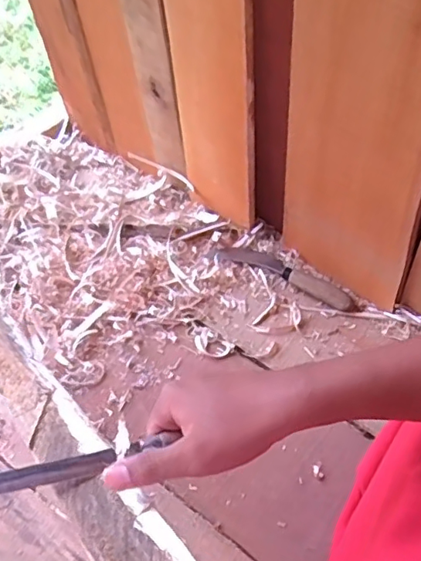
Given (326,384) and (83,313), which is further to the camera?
(83,313)

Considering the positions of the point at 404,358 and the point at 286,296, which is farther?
the point at 286,296

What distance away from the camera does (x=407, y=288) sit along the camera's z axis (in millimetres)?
630

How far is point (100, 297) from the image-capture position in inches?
28.38

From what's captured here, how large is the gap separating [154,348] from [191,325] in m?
0.054

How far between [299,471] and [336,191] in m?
0.306

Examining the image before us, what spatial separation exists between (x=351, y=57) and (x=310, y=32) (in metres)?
0.046

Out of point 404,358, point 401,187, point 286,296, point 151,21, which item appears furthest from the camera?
point 286,296

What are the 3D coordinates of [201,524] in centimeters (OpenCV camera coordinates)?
(-0.9, 24.9, 53.9)

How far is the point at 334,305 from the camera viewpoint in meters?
0.680

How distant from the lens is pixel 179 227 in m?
0.771

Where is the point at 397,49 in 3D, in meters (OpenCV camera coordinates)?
(0.152, -0.186, 0.440)

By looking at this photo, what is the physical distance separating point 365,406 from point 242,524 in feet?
0.835

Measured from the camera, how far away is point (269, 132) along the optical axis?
641 mm

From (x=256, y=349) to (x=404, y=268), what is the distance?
200 millimetres

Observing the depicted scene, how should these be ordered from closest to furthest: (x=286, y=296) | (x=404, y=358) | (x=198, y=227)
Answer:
(x=404, y=358) < (x=286, y=296) < (x=198, y=227)

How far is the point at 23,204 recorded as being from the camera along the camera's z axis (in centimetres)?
80.7

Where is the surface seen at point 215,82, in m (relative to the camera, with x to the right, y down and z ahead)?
(0.008, -0.219, 0.625)

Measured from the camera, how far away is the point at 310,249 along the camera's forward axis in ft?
2.230

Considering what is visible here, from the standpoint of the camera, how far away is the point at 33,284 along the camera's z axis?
0.727 m

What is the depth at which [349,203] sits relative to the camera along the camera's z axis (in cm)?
57.9

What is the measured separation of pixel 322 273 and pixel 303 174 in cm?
16.7

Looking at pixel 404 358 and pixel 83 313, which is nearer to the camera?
pixel 404 358
